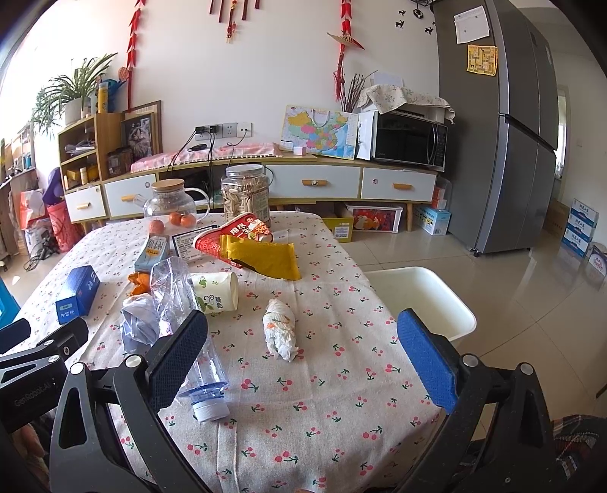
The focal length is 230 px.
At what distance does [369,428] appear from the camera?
6.30 inches

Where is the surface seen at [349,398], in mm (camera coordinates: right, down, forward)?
(45, 148, 193)

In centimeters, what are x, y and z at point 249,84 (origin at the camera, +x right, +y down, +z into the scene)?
(-31.0, -92.1, 106.6)

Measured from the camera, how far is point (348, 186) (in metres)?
1.14

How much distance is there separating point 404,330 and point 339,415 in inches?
5.54

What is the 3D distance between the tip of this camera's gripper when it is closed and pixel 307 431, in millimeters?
131

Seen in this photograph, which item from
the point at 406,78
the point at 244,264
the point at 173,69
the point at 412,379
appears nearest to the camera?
the point at 412,379

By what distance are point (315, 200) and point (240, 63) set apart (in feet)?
3.05

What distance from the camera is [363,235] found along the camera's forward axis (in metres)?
1.27

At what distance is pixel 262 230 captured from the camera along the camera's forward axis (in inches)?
16.93

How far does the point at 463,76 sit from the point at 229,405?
1.72 metres

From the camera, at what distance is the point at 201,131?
43.78 inches

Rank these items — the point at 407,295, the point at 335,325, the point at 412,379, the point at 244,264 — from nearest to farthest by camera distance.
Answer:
the point at 412,379
the point at 335,325
the point at 244,264
the point at 407,295

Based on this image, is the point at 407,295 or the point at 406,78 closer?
the point at 407,295

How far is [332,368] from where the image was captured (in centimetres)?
22.7

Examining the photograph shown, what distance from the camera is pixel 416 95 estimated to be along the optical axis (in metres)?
0.86

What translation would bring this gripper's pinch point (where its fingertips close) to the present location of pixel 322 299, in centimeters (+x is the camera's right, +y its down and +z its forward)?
(2.6, 3.9, 20.4)

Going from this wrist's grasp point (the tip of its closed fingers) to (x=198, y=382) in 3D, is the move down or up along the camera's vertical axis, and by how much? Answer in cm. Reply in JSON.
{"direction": "down", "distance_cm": 7.4}

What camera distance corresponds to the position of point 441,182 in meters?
1.24

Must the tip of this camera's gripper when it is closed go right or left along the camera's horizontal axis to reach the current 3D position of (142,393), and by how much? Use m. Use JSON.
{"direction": "left", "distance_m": 0.051}

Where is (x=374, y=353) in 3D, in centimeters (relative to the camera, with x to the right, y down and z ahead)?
(8.4, 12.6, 24.9)

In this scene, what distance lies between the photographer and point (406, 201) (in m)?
1.22

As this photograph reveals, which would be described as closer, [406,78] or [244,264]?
[244,264]

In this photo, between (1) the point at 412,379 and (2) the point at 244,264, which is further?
(2) the point at 244,264

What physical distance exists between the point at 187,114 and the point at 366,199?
1139 mm

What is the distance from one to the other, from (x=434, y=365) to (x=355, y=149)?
4.207 feet

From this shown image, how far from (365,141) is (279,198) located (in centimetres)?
52.9
